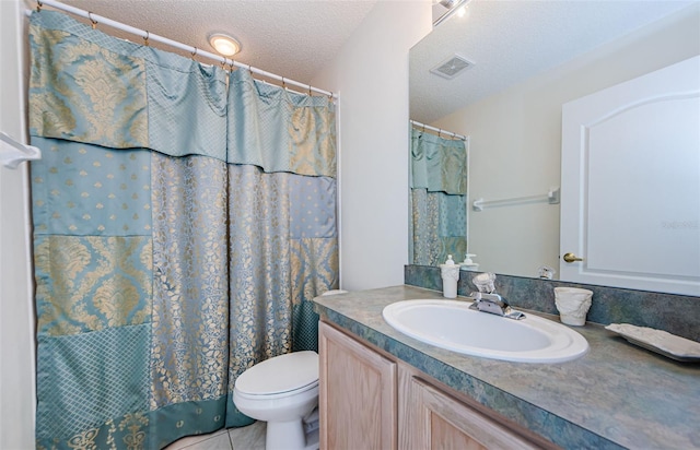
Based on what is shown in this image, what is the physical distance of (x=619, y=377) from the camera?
453mm

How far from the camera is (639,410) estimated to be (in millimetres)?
366

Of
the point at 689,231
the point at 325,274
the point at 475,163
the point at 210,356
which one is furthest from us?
the point at 325,274

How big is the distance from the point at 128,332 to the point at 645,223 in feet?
6.41

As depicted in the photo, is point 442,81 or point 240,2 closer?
point 442,81

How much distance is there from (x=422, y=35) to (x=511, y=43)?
443mm

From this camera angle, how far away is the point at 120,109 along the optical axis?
125 cm

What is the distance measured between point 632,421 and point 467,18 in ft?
4.31

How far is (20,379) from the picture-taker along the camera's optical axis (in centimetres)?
101

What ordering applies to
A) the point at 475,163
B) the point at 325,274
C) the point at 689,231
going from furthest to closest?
1. the point at 325,274
2. the point at 475,163
3. the point at 689,231

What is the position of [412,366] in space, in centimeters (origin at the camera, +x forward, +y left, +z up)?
(60, -14, -33)

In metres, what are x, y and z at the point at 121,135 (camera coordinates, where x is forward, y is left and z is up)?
(1.25, 1.08, 0.42)

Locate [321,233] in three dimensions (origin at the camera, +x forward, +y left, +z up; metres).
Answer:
(1.81, 0.20, -0.06)

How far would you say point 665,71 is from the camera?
0.64 metres

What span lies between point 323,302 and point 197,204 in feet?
3.01

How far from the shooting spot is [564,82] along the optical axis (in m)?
0.82

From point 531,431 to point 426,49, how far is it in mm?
1389

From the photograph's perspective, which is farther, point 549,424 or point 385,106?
point 385,106

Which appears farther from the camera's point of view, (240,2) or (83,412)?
(240,2)

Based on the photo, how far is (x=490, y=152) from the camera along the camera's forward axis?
3.35 ft

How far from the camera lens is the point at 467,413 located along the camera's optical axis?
48cm

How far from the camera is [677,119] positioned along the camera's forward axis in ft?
2.06

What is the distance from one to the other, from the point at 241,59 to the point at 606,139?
2.16 meters
